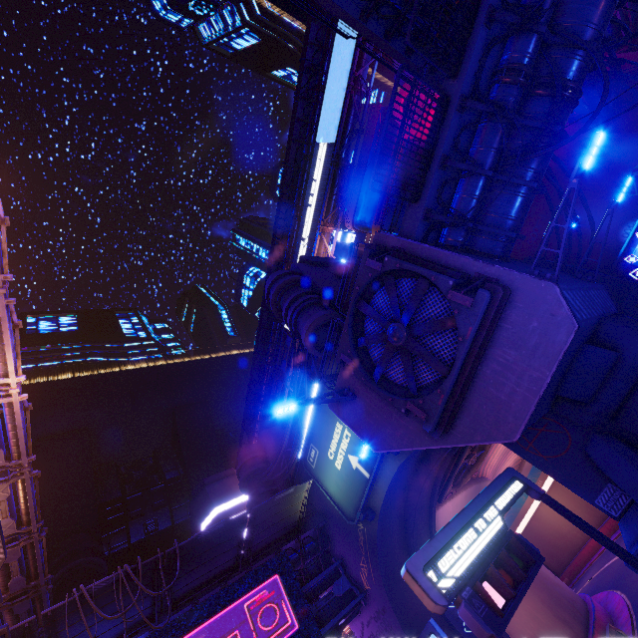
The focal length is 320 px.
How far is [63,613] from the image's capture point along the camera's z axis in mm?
12180

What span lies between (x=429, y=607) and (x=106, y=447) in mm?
83967

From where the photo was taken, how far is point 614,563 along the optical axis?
33.2m

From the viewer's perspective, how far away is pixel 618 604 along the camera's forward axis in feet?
80.6

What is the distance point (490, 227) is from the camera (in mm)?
10227

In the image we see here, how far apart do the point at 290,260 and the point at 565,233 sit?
42344mm

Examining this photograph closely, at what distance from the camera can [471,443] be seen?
28.7ft

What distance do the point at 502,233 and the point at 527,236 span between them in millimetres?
18866

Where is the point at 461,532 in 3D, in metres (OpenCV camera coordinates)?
(3.17, 4.77, 7.11)

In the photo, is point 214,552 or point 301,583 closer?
point 214,552

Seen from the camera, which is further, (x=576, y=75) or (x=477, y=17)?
(x=576, y=75)

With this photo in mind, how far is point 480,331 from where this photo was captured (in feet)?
25.0

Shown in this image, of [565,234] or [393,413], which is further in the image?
[393,413]

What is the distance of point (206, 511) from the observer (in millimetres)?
46938

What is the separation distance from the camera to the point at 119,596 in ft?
44.8

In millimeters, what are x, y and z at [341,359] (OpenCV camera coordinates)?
(786, 1414, 11172)

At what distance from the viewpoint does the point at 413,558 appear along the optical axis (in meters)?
6.31

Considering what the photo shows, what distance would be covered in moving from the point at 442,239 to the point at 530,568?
8.81 meters

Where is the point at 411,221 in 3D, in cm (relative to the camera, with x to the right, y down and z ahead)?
(296, -312, 1024)

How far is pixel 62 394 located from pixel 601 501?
8365cm

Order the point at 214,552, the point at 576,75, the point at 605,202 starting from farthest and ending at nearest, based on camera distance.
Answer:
the point at 605,202, the point at 214,552, the point at 576,75

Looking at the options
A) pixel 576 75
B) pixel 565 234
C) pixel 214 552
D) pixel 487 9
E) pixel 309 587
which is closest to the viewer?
pixel 565 234

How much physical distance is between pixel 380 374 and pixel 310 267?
16.0m
